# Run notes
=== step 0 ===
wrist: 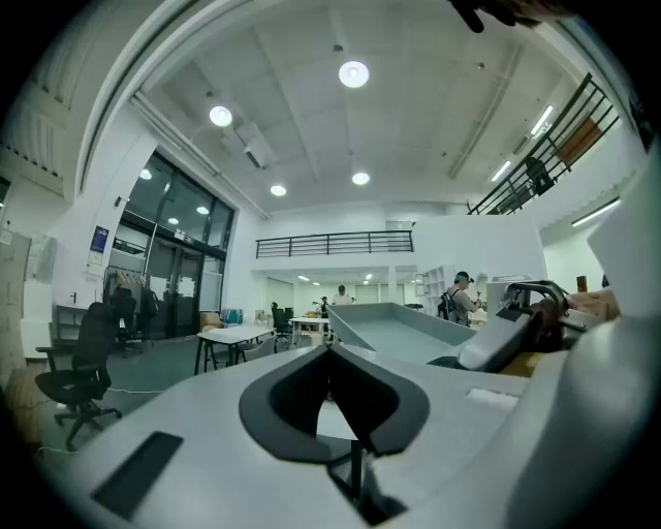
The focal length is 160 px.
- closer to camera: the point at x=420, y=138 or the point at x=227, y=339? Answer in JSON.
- {"estimate": "point at x=227, y=339"}
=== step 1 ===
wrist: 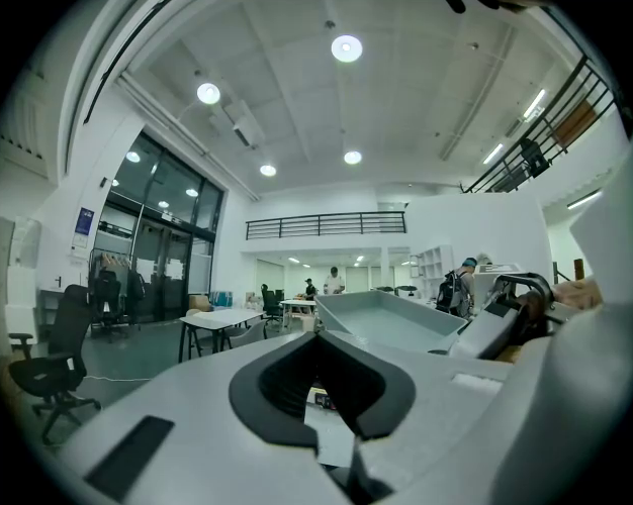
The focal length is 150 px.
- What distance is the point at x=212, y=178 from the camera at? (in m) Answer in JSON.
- {"estimate_m": 4.4}
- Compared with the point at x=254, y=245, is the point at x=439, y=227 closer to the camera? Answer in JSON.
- {"estimate": true}
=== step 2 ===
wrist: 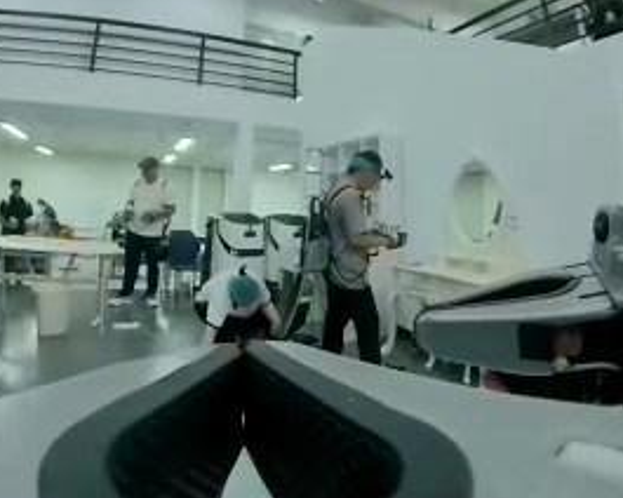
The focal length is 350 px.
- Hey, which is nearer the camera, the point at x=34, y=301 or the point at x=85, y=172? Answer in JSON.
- {"estimate": "point at x=34, y=301"}
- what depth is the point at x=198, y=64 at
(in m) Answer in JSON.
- {"estimate_m": 4.3}
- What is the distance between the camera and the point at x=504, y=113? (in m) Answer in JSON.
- {"estimate_m": 2.4}
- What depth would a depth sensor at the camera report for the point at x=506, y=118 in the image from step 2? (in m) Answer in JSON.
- {"estimate_m": 2.4}
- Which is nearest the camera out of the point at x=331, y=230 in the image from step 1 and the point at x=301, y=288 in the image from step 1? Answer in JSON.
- {"estimate": "point at x=331, y=230 in the image from step 1"}
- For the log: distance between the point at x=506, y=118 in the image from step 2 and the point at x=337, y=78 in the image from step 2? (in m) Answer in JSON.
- {"estimate_m": 2.5}
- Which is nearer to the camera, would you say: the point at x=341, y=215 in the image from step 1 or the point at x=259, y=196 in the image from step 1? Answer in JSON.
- {"estimate": "point at x=341, y=215 in the image from step 1"}
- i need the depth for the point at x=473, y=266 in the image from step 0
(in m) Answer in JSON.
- {"estimate_m": 2.1}
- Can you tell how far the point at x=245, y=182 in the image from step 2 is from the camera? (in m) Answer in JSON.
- {"estimate_m": 4.9}
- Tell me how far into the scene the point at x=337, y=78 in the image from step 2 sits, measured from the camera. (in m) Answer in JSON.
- {"estimate_m": 4.2}
